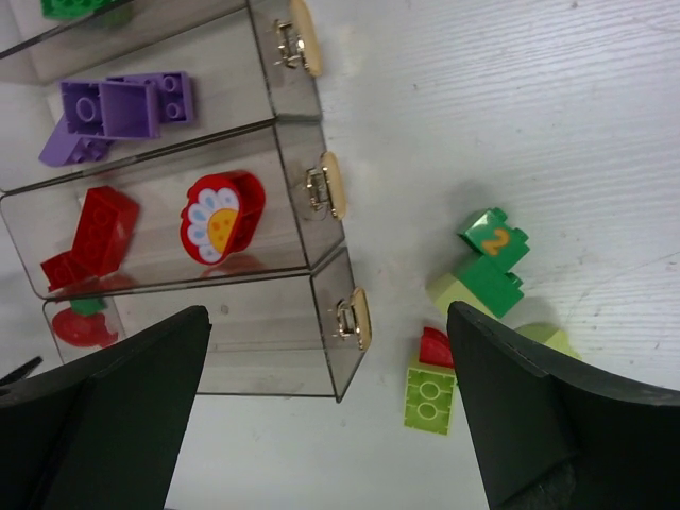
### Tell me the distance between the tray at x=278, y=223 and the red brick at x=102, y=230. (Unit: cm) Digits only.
14.0

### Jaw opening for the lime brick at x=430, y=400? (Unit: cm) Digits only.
3.0

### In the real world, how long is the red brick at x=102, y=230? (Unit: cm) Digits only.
7.0

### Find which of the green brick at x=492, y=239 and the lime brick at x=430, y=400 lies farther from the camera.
lime brick

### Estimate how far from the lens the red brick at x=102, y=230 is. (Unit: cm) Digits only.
31.8

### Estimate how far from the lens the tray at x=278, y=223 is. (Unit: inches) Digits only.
11.7

